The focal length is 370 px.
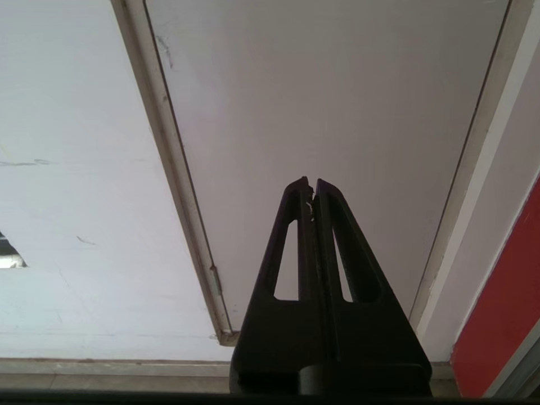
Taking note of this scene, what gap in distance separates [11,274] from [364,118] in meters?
0.885

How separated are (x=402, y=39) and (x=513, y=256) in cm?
46.8

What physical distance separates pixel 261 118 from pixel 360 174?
0.698 ft

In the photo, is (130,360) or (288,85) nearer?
(288,85)

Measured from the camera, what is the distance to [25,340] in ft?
3.561

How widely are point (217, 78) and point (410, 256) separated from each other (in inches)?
22.09

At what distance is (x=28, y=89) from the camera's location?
57.5cm

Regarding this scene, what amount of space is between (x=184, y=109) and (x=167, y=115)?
0.109ft

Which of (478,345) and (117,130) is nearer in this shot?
(117,130)

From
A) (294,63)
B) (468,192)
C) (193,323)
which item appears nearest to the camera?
(294,63)

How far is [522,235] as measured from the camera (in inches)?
25.91

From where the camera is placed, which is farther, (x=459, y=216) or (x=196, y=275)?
(x=196, y=275)

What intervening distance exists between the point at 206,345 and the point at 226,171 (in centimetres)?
59.5

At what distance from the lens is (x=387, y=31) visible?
0.519 meters

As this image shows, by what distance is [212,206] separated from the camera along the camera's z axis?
751mm

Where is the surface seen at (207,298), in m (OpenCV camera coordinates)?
(-0.158, 0.241, 0.915)

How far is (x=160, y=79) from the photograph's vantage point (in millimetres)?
585

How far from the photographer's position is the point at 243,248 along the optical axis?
825 mm

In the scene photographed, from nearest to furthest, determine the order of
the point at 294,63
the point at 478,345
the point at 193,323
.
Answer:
1. the point at 294,63
2. the point at 478,345
3. the point at 193,323

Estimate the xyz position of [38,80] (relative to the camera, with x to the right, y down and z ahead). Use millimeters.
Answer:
(-355, -187, 565)

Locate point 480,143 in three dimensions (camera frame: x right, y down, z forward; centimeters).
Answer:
(36.4, -10.3, 62.1)

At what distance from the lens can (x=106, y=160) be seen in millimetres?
651

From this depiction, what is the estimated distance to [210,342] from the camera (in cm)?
103.5
